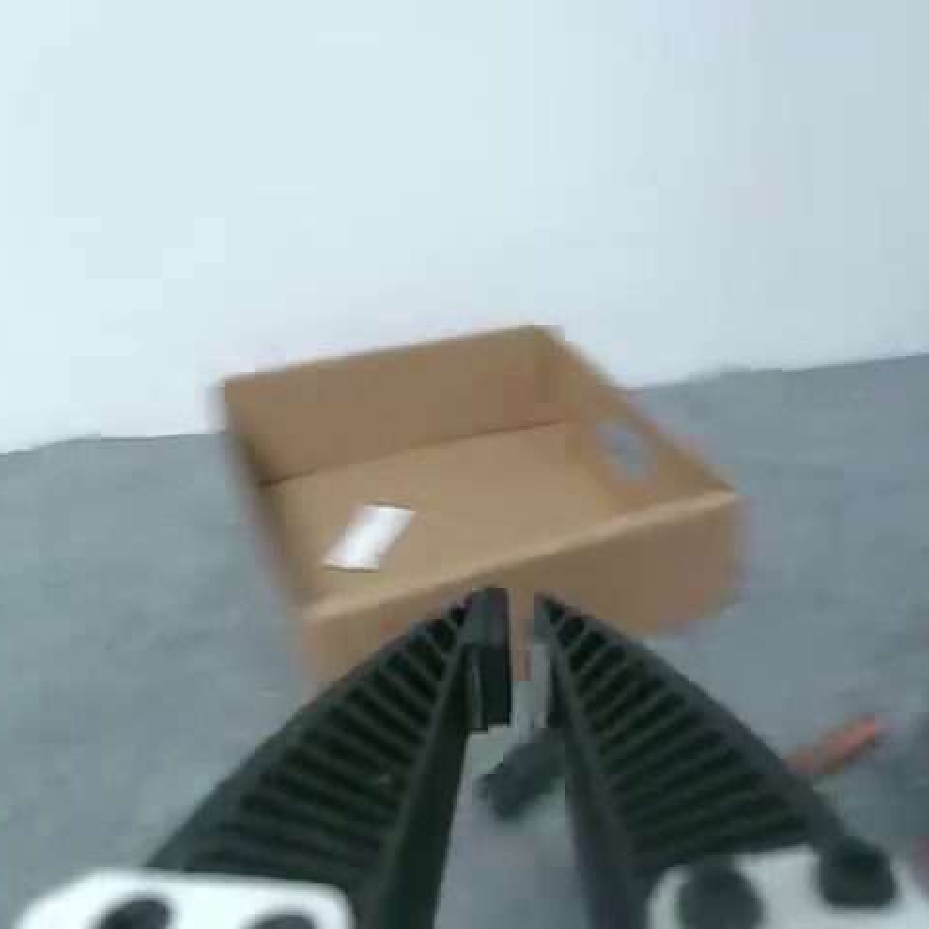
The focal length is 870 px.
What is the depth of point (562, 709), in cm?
10.8
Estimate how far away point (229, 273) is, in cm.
47.8
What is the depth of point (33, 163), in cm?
41.9
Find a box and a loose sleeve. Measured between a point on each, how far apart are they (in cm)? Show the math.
Box: at (585, 569), depth ≈ 34.5 cm
Loose sleeve: at (519, 777), depth ≈ 31.1 cm
Offset in the image plane ≈ 7.4 cm
Depth offset = 34.5 - 31.1 = 3.4 cm
Straight-line distance = √(offset in the image plane² + depth offset²) = √(7.4² + 3.4²) = 8.1 cm
